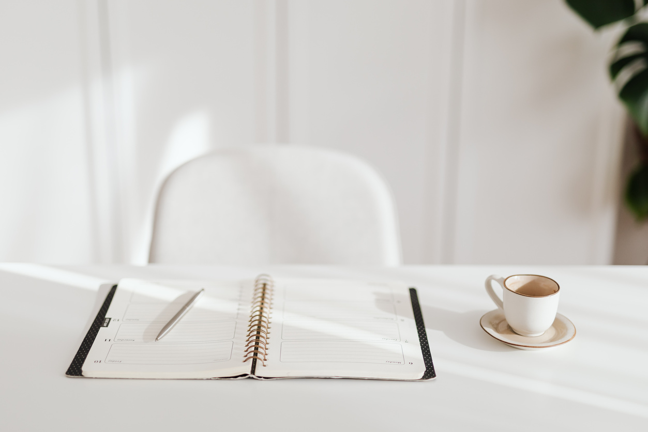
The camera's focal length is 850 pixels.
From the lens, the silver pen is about 91.3 cm away.
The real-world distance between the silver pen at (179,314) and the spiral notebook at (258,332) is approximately 9.9 cm.
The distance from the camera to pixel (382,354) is 84.8 cm.
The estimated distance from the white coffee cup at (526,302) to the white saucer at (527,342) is 4.3 cm.
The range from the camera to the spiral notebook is 86.9 cm.
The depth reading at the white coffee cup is 85.2 cm.
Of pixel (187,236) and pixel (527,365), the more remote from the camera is pixel (187,236).
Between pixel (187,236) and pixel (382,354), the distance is 44.5 cm.
